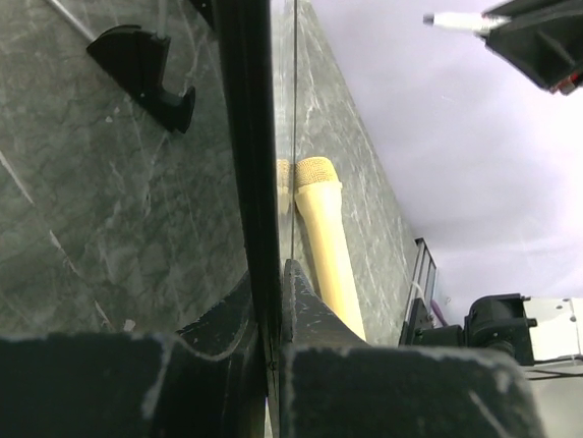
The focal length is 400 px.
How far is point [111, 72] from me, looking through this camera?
About 24.7 centimetres

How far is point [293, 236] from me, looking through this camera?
About 36.4 centimetres

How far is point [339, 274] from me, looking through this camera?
About 36.8 centimetres

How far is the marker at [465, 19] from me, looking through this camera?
About 25.4 centimetres

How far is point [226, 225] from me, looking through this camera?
About 30.1 centimetres

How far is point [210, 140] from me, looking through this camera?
About 31.6 centimetres

